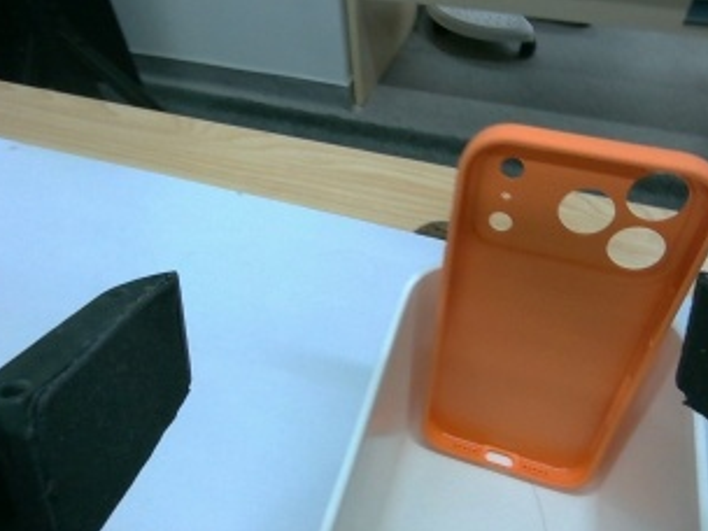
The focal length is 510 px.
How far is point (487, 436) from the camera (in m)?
0.225
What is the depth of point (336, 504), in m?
0.133
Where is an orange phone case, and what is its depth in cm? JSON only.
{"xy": [574, 264], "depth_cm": 16.7}
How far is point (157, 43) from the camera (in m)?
1.598
